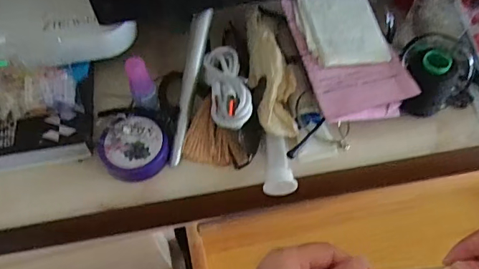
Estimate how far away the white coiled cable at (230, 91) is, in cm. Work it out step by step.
Edges: (220, 46), (235, 130)
Physical size ≈ 6.5 cm
Apparent size = √((235 − 220)² + (130 − 46)²) = 85 px
Focal length ≈ 440 px
Depth = focal length × physical size ÷ apparent size = 440 × 6.5 ÷ 85 = 33.6 cm
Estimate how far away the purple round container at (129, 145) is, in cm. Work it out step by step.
Edges: (96, 146), (170, 146)
Physical size ≈ 5.6 cm
Apparent size = 170 − 96 = 74 px
Depth = focal length × physical size ÷ apparent size = 440 × 5.6 ÷ 74 = 33.3 cm
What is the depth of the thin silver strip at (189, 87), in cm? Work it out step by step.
Edges: (204, 10), (170, 165)
Physical size ≈ 12.6 cm
Apparent size = √((204 − 170)² + (165 − 10)²) = 159 px
Depth = focal length × physical size ÷ apparent size = 440 × 12.6 ÷ 159 = 34.9 cm
